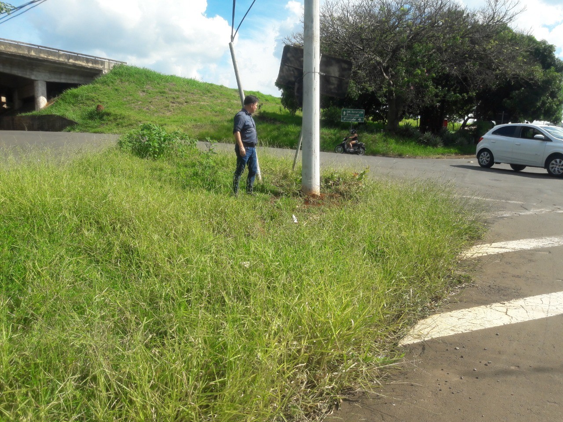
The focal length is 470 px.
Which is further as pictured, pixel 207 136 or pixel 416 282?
pixel 207 136

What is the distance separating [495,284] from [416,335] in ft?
5.91

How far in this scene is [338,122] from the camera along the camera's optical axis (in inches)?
1035

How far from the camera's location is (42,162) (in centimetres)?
766

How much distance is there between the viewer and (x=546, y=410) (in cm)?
307

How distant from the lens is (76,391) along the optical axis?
2641mm

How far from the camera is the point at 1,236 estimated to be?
4.68 metres

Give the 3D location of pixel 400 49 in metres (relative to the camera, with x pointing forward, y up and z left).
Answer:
(23.42, 8.07, -5.92)

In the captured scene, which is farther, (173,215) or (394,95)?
(394,95)

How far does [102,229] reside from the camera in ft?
17.3

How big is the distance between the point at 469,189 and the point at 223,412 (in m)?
10.0

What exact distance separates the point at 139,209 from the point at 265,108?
31.1m

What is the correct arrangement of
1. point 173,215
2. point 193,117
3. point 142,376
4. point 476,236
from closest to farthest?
point 142,376
point 173,215
point 476,236
point 193,117

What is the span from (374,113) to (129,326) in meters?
28.1

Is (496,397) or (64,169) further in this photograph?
(64,169)

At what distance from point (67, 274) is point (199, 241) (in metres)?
1.39

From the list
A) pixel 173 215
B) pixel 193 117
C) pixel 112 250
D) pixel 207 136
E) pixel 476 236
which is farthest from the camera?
pixel 193 117

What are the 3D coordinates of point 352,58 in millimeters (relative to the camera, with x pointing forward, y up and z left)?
(23547, 7625, -3576)

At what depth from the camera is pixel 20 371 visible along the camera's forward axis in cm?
275

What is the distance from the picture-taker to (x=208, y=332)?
10.5 ft

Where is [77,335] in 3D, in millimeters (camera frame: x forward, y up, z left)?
(3127, -829, 1357)

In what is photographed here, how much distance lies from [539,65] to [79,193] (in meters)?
29.0

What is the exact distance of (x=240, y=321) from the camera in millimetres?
3330
